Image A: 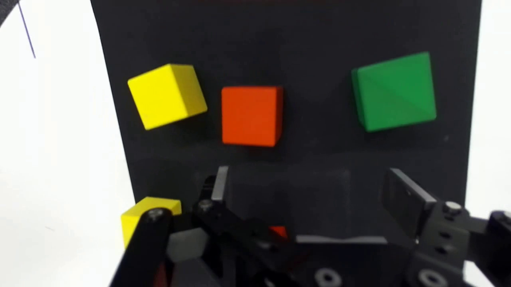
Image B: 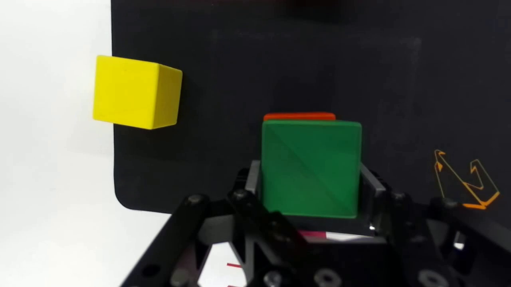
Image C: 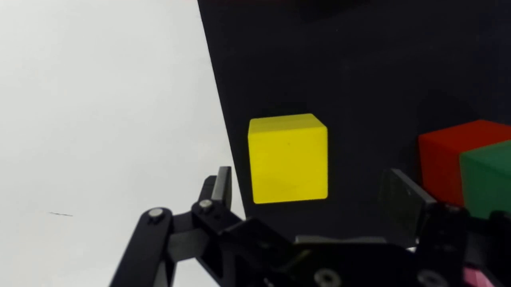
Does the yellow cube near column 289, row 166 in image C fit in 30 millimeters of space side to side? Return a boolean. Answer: false
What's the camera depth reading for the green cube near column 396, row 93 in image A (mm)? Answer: About 222 millimeters.
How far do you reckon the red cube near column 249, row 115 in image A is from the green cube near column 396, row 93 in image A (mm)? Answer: Around 118 millimeters, point to point.
